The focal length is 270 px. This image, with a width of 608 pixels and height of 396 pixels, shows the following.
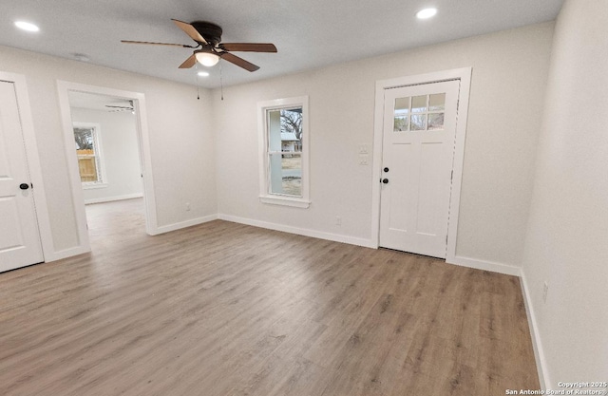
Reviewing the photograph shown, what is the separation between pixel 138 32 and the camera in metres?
2.74

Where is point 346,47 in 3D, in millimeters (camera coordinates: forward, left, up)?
(3139, -485, 1731)

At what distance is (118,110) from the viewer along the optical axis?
25.0ft

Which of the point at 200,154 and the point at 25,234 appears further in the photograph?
the point at 200,154

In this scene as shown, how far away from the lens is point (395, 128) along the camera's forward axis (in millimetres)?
3467

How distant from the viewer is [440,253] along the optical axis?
3352 millimetres

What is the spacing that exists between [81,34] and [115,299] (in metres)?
2.64

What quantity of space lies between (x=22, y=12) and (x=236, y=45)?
1792 millimetres

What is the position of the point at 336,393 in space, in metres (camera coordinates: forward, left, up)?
(1.52, -0.18, -1.09)

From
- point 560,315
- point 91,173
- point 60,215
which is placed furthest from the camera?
point 91,173

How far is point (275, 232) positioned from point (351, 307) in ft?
8.16

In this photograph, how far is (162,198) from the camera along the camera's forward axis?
4652 millimetres

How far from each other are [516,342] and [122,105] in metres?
8.53

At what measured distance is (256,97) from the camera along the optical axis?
4.65 metres

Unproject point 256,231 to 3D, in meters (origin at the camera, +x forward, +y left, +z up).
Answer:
(4.75, 0.82, -0.58)

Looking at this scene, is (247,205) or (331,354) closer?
(331,354)

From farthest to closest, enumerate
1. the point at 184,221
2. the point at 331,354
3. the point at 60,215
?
the point at 184,221
the point at 60,215
the point at 331,354

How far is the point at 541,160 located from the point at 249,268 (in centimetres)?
306

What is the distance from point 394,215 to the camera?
3.62 meters

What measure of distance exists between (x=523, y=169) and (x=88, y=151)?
951 centimetres

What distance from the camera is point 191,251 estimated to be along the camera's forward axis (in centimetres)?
378

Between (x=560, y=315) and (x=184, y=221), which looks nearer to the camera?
(x=560, y=315)

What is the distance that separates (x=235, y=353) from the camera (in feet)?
6.04
